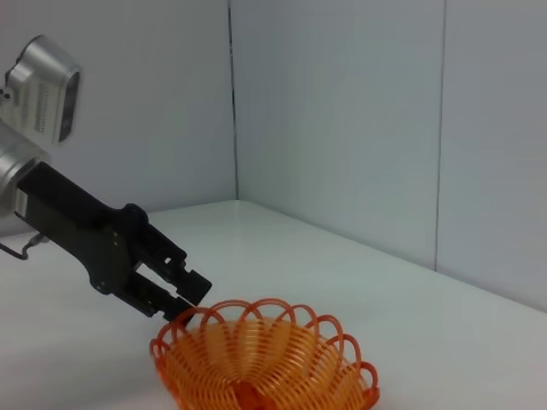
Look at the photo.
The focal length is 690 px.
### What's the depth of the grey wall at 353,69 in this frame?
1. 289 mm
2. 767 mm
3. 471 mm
2

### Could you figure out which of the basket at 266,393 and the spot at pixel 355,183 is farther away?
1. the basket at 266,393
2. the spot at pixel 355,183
2

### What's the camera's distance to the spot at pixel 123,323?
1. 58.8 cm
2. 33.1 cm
1

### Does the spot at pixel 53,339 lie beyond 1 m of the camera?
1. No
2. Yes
1

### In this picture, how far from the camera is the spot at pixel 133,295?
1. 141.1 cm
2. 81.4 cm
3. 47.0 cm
3

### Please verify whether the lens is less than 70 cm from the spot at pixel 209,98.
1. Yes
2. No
2

